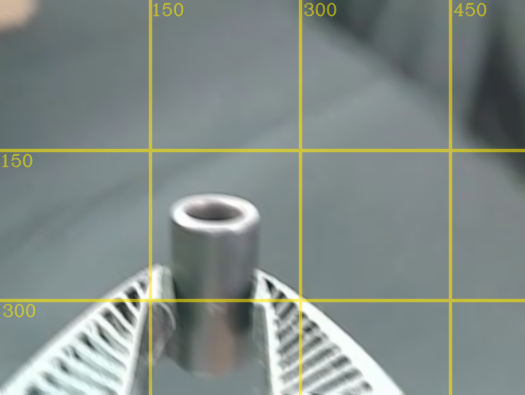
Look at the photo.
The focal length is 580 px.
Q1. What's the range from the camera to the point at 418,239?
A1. 43.1 cm

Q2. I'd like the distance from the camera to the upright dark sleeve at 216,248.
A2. 12.1 cm

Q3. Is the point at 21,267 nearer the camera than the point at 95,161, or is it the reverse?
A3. the point at 21,267

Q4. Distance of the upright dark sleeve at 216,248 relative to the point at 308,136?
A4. 36.2 cm

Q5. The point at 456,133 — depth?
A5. 53.1 cm

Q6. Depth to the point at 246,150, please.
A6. 44.4 cm

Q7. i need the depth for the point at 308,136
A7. 47.5 cm

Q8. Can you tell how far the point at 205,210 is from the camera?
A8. 13.4 cm

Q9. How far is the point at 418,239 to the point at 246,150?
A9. 14.2 cm

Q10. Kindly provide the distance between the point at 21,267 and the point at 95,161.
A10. 9.7 cm

